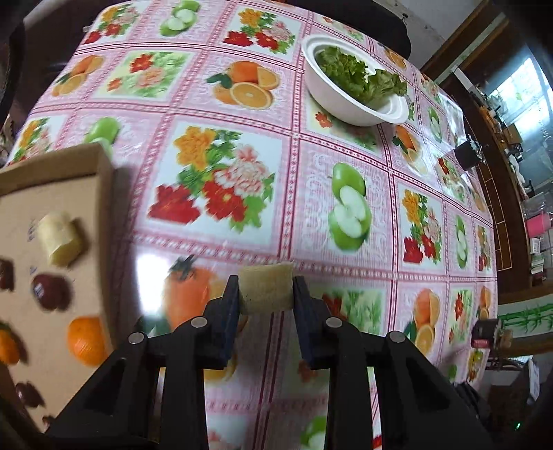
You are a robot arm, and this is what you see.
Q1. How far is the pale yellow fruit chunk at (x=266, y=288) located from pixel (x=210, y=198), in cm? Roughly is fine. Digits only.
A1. 9

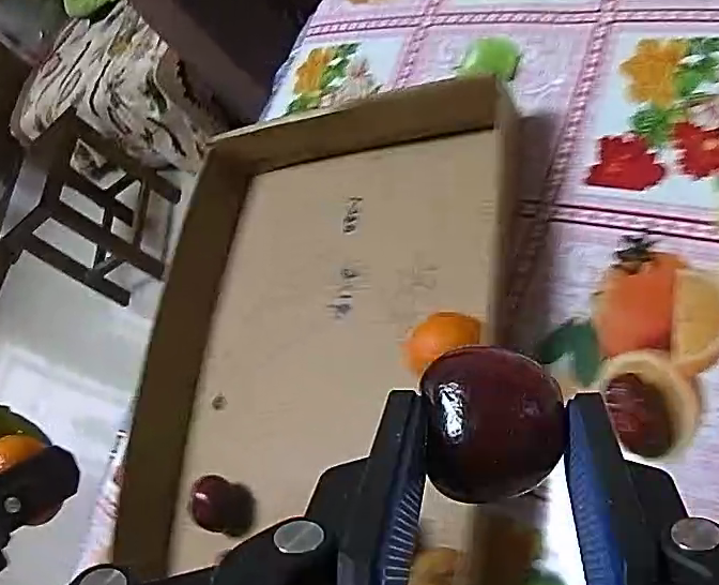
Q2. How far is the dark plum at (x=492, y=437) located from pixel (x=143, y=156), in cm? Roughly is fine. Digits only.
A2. 212

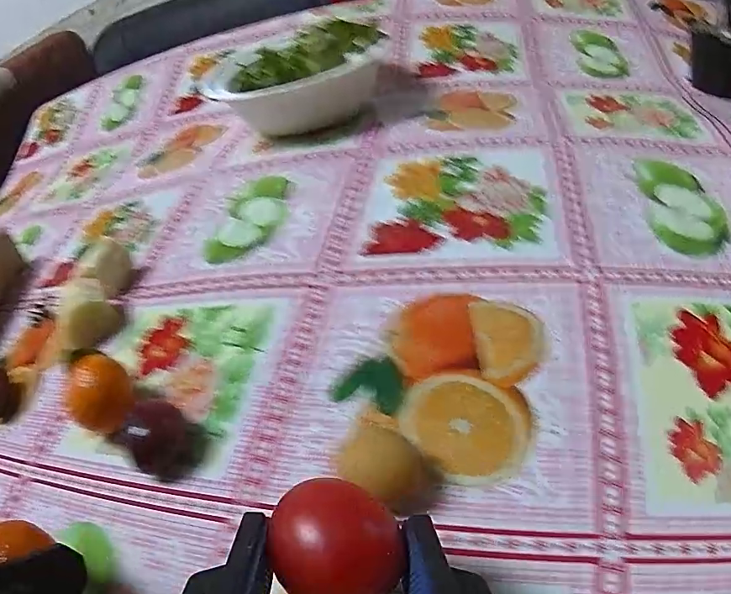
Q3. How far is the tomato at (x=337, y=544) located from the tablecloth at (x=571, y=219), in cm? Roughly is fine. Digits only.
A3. 21

